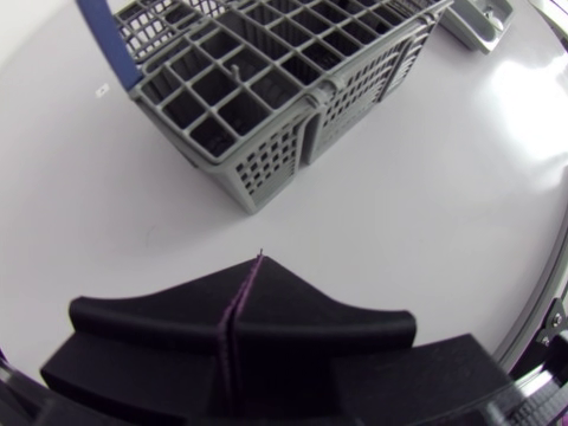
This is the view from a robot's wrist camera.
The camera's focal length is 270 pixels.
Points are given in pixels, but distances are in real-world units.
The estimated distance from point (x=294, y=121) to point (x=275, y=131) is 12 millimetres.
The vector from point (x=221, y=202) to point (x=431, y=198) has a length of 184 millimetres.
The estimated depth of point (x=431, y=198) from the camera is 217 millimetres.
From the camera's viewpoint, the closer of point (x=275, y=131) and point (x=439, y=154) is point (x=275, y=131).
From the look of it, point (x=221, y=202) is 215 millimetres from the camera.
